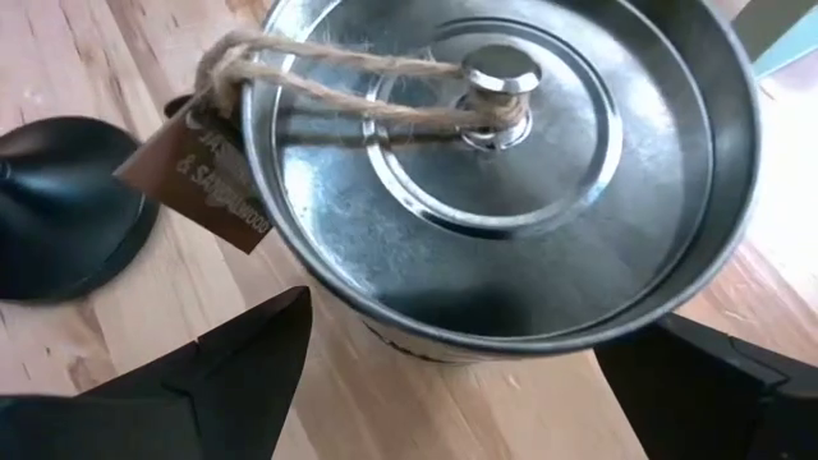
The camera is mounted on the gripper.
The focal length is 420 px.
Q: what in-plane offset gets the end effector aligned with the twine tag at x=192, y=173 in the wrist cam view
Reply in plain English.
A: To point right at the twine tag at x=192, y=173, I need to shift 0.053 m to the left and 0.038 m up.
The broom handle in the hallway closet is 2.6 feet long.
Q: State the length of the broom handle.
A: 2.6 feet
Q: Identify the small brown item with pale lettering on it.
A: a label tag
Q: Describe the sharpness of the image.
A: slightly soft and blurry
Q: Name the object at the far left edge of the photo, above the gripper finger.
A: a black, cone-shaped object
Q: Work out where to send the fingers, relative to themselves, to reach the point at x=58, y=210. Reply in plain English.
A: The hand-frame displacement from the fingertips to the point at x=58, y=210 is 0.124 m to the left, 0.016 m up and 0.028 m forward.
